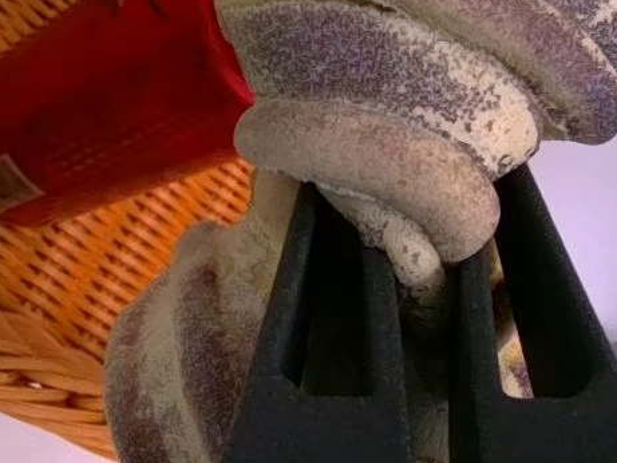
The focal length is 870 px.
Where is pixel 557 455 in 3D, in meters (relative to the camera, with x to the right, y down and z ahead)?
(0.021, 0.019, 0.075)

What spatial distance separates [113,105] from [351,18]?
13.1 centimetres

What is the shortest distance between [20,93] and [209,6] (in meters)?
0.08

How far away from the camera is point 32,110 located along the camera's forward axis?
233mm

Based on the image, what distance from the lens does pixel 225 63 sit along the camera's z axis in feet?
0.61

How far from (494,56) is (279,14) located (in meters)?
0.02

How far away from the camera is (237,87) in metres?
0.19

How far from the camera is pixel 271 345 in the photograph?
3.37 inches

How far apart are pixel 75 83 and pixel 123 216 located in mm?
110

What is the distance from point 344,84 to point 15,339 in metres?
0.14

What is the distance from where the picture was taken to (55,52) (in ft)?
0.74

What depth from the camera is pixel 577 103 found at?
0.09m

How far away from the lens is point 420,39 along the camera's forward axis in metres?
0.09

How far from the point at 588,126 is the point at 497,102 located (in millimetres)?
13

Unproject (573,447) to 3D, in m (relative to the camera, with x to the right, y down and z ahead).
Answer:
(0.023, 0.018, 0.076)

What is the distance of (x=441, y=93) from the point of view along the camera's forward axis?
0.297ft

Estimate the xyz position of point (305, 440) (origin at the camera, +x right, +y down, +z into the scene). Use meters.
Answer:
(0.000, 0.018, 0.076)

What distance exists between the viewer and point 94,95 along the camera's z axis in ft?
0.70
